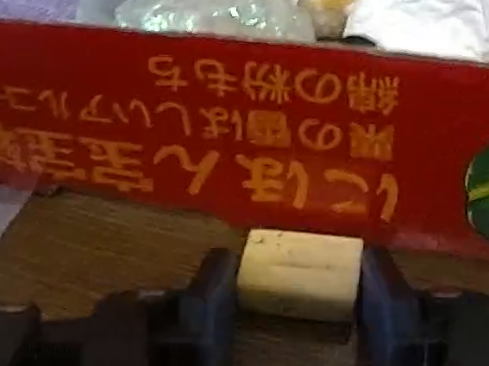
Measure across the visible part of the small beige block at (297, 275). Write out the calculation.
Physical span ≈ 2.2 cm
Endpoints: (293, 317), (303, 233)
Apparent span = √((303 − 293)² + (317 − 233)²) = 85 px
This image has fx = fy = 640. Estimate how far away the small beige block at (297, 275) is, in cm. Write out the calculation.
Distance = focal length × physical span ÷ apparent span = 640 × 2.2 ÷ 85 = 16.6 cm
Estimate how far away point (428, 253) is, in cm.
17.7
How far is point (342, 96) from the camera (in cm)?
14.4
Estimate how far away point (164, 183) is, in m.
0.179
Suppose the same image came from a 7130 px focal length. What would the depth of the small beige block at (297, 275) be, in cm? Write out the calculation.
Distance = focal length × physical span ÷ apparent span = 7130 × 2.2 ÷ 85 = 184.5 cm
